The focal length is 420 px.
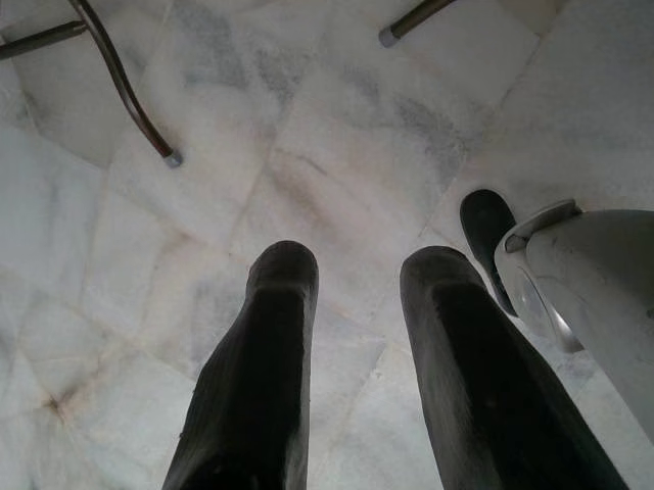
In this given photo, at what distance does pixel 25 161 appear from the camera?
2.577ft

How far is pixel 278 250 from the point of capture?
0.10 meters

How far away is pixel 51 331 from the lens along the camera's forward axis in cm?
81.7

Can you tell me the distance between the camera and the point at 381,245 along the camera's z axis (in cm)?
63.7

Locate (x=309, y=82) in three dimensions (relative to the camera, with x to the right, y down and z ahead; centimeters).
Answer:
(-3.1, -24.9, 63.5)

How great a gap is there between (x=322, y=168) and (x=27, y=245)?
624mm

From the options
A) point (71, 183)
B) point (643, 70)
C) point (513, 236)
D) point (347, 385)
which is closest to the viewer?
point (513, 236)

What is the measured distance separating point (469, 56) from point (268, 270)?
59.9 centimetres

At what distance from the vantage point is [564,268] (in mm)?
229

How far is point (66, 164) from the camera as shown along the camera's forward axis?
2.495ft

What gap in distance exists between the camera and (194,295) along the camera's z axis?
0.72 meters

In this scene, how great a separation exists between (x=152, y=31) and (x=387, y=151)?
0.44 meters

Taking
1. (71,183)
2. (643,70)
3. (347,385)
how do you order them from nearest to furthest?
(643,70), (347,385), (71,183)

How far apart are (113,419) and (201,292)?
0.34 m

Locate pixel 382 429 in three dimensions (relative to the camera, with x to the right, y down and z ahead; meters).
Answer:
(0.088, 0.308, 0.669)

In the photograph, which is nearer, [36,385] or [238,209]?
[238,209]

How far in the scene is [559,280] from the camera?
23.3 cm

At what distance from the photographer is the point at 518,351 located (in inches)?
2.51

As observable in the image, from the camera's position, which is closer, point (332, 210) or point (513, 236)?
point (513, 236)

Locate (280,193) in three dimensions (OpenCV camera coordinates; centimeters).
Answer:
(-7.9, -7.9, 66.6)

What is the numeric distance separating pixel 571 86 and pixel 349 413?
595 millimetres

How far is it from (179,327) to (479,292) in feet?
2.43

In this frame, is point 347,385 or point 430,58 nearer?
point 430,58
